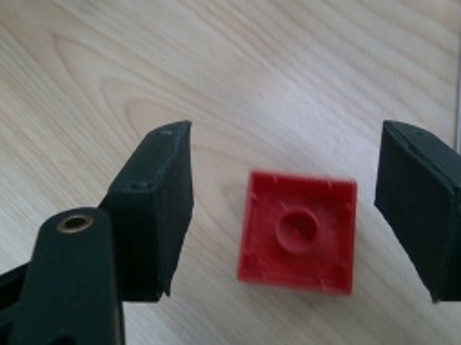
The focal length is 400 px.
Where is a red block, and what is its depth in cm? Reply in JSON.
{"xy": [298, 238], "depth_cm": 11.9}
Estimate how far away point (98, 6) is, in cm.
16.7
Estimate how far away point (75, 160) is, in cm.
14.8
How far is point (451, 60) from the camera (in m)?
0.15
